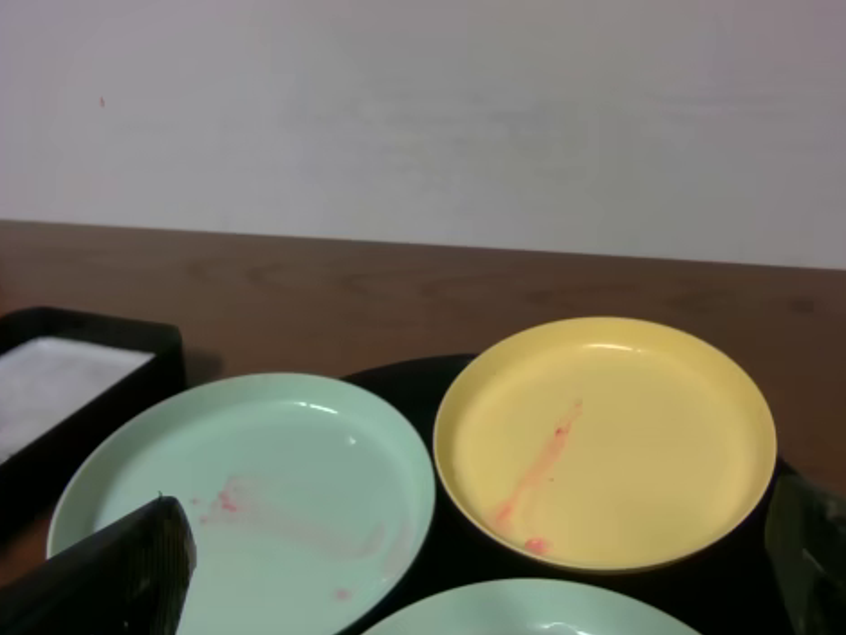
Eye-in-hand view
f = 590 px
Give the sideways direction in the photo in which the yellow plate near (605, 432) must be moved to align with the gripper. left
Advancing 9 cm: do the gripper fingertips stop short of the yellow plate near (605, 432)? yes
